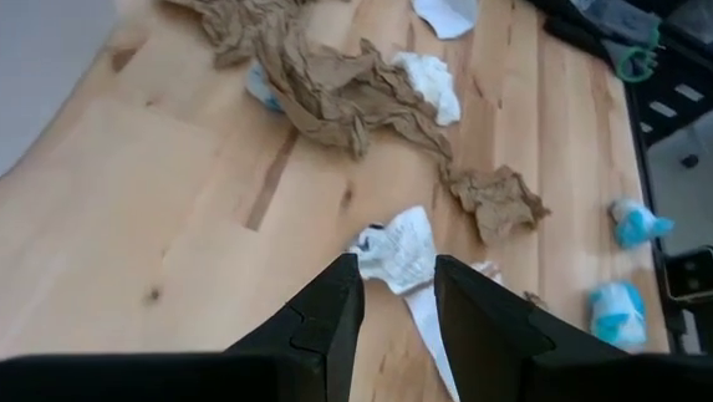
- What depth does the camera see the surface at (x=229, y=371) at? Measure in cm. A rough figure will do.
- 3 cm.
- What depth does the camera see the surface at (x=69, y=161) at? Measure in cm. A rough figure will do.
- 25 cm.
- What depth does the camera see the surface at (x=0, y=116) at? Measure in cm. A rough figure will do.
- 21 cm.
- What depth does the camera see the surface at (x=392, y=269) at? Measure in cm. A rough figure will do.
- 27 cm.
- What depth does the camera see the surface at (x=564, y=274) at? Measure in cm. A rough figure will do.
- 34 cm.
- What depth does the camera see the surface at (x=708, y=193) at? Measure in cm. A rough figure will do.
- 209 cm.
- How far away from the viewer does the surface at (x=344, y=320) sit? Measure in cm. A rough figure will do.
- 7 cm.
- If I drew a straight line from the surface at (x=392, y=269) to the surface at (x=229, y=371), how long would it be? Measure in cm. A rough figure will do.
- 24 cm.
